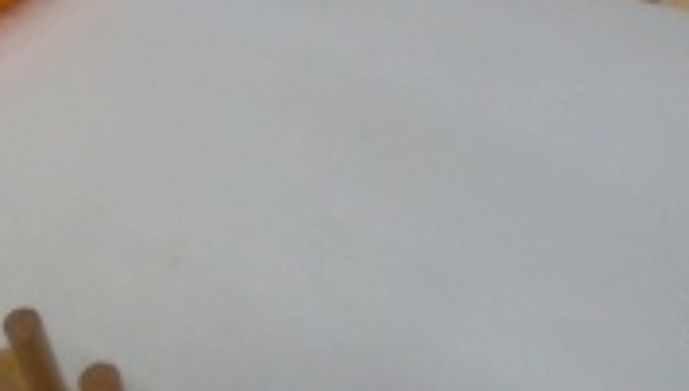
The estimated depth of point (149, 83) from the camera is 389 millimetres.
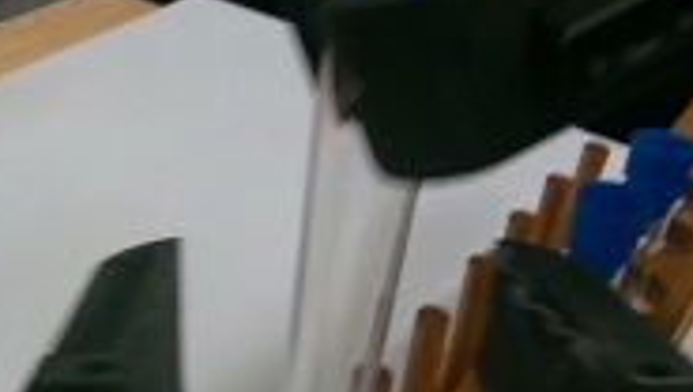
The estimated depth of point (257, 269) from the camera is 351 millimetres.
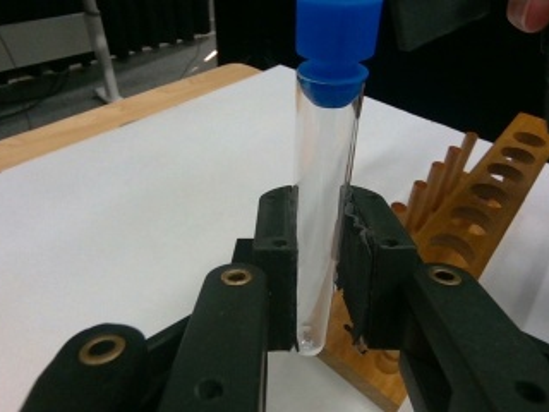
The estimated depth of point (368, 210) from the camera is 88 millimetres.
